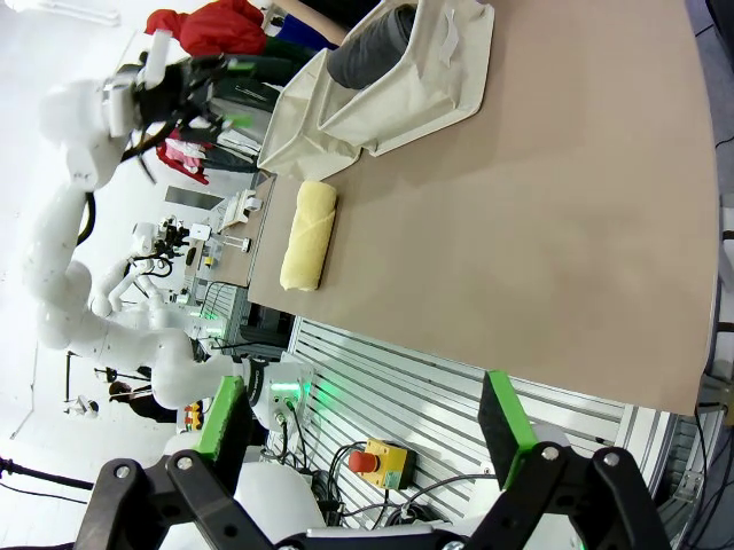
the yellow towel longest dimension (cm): 21
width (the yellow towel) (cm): 8
